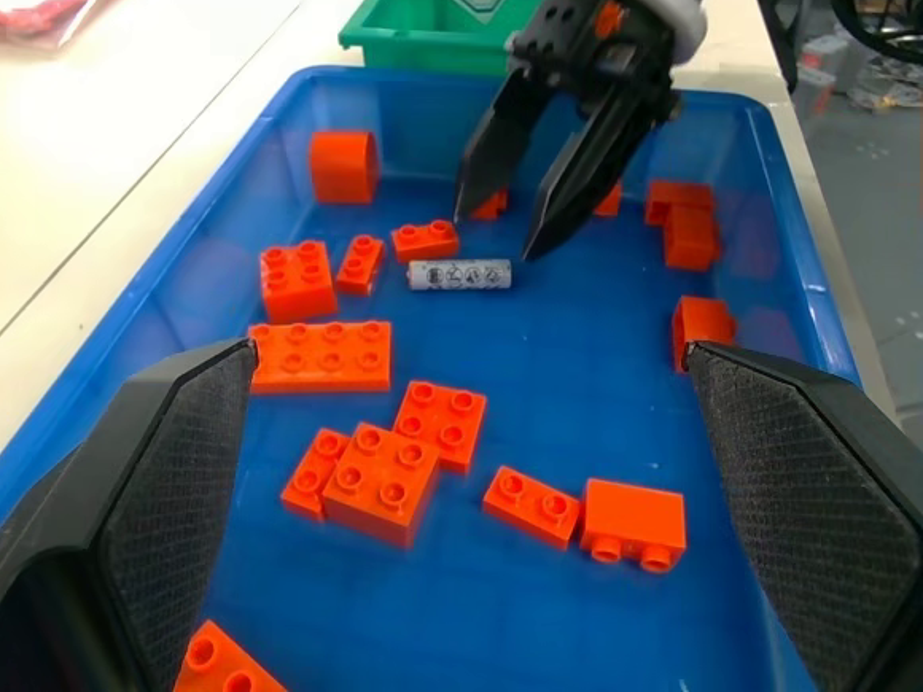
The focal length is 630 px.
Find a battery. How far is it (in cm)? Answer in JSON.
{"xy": [459, 277], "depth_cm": 27.6}
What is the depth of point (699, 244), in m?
0.280
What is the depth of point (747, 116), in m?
0.284
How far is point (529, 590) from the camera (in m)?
0.194
